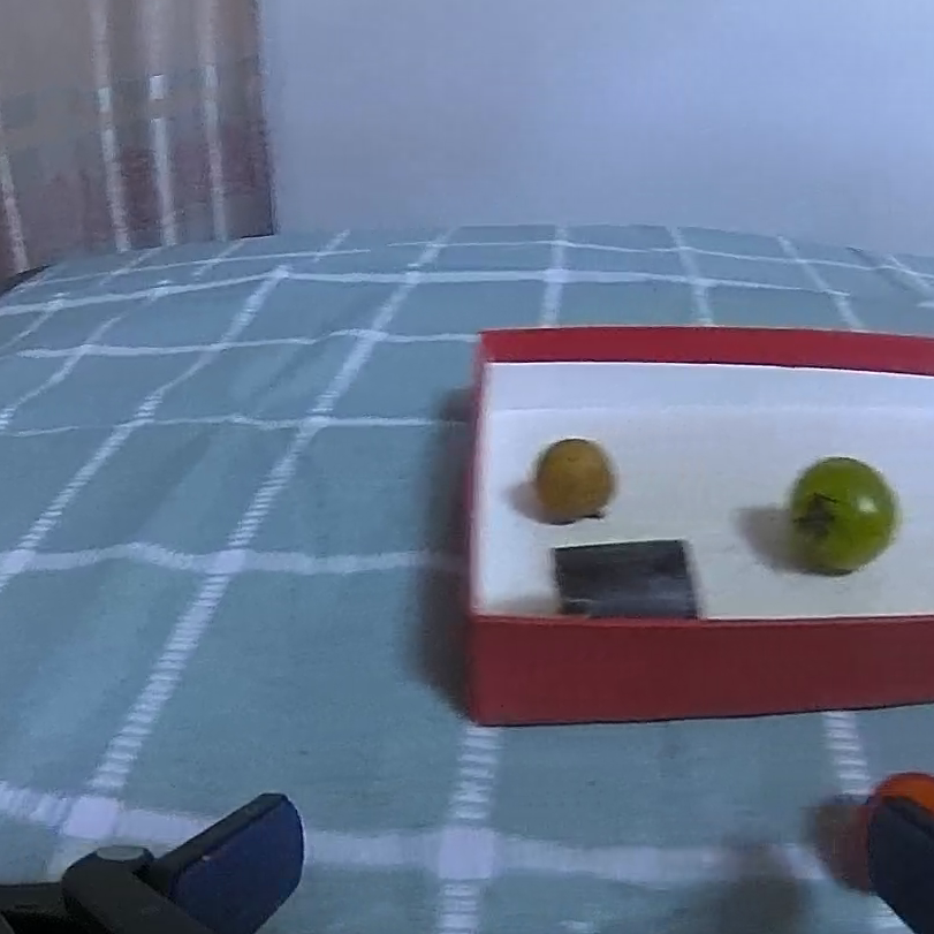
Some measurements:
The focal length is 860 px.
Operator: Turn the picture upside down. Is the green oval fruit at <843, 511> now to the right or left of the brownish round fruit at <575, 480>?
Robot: left
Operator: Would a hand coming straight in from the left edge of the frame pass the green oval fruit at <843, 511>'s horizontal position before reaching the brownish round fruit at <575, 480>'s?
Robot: no
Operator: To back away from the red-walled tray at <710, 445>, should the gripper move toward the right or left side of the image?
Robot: left
